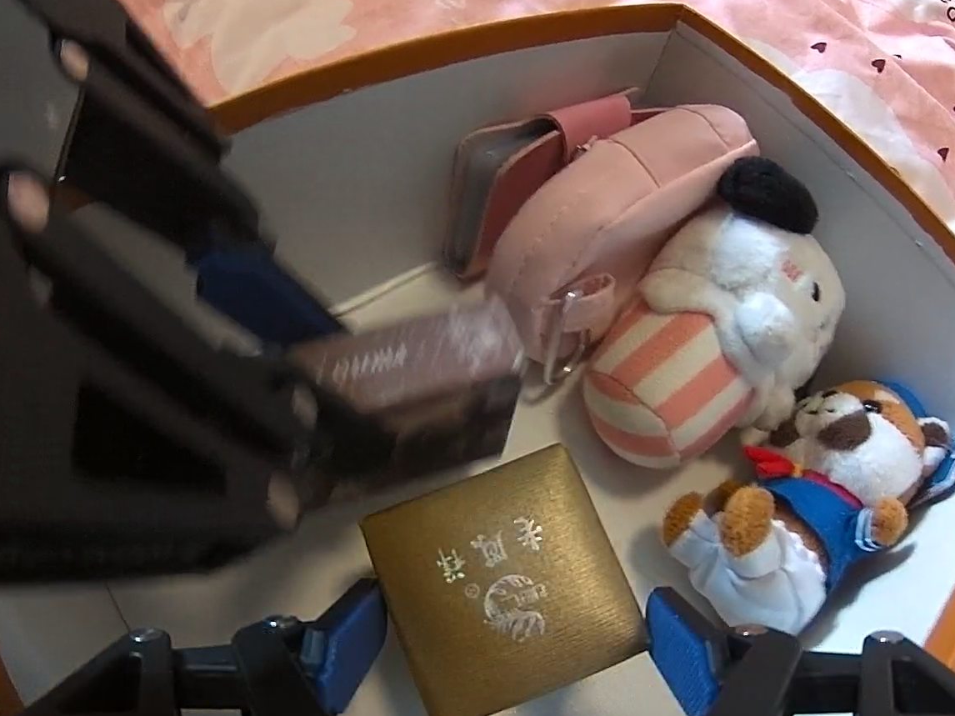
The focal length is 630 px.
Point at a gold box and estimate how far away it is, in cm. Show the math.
Location: (503, 580)
Endpoints: (395, 628), (610, 546)
Apparent size = sqrt((610 - 395)**2 + (628 - 546)**2) = 230 px
True size ~ 5.2 cm
Depth = focal length * true size / apparent size = 630 * 5.2 / 230 = 14.2 cm
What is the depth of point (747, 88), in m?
0.208
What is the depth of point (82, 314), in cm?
6.2
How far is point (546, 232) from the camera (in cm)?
19.2
